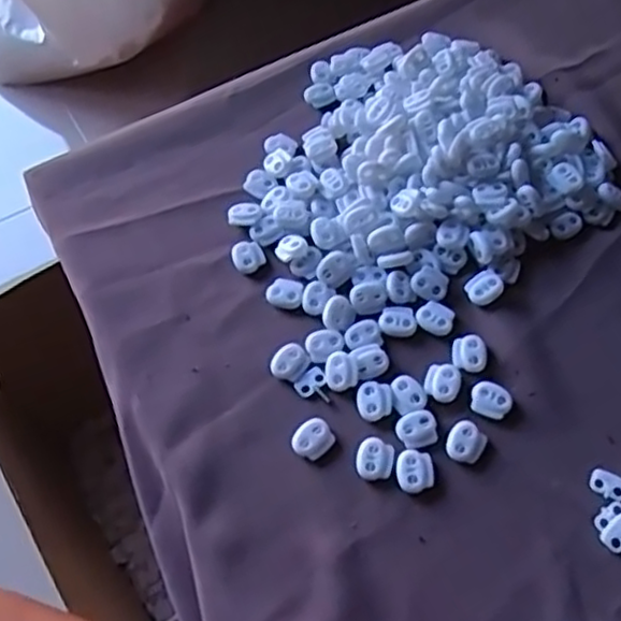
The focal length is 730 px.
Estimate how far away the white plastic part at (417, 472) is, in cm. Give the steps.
Opposite edges: (415, 450), (415, 494)
Real size ≈ 2.3 cm
Size in pixels = 494 - 450 = 44 px
Depth = focal length × real size / size in pixels = 730 × 2.3 / 44 = 38.2 cm
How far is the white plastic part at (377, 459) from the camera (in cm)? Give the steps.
Opposite edges: (374, 436), (374, 481)
Real size ≈ 2.4 cm
Size in pixels = 481 - 436 = 45 px
Depth = focal length × real size / size in pixels = 730 × 2.4 / 45 = 38.9 cm
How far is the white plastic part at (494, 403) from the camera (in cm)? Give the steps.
Opposite edges: (470, 402), (513, 402)
Real size ≈ 2.4 cm
Size in pixels = 513 - 470 = 43 px
Depth = focal length × real size / size in pixels = 730 × 2.4 / 43 = 40.7 cm
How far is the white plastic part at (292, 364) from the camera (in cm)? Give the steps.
Opposite edges: (303, 347), (275, 377)
Real size ≈ 2.4 cm
Size in pixels = √((303 - 275)² + (377 - 347)²) = 41 px
Depth = focal length × real size / size in pixels = 730 × 2.4 / 41 = 42.7 cm
